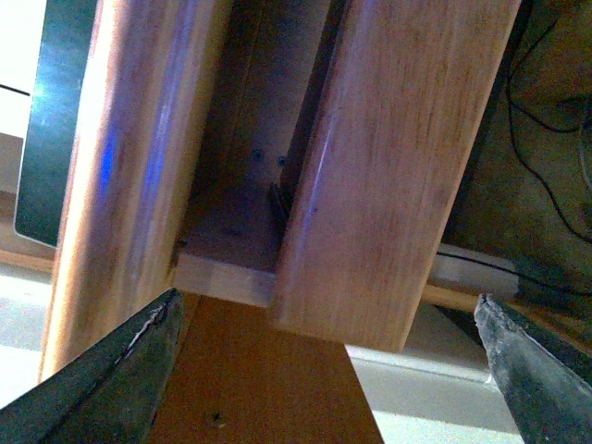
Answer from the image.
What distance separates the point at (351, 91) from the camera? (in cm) 10.2 cm
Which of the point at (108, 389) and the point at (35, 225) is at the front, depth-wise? The point at (108, 389)
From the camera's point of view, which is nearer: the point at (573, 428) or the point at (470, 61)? The point at (573, 428)
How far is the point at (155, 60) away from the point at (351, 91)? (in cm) 5.2 cm
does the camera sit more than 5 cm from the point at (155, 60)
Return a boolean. True
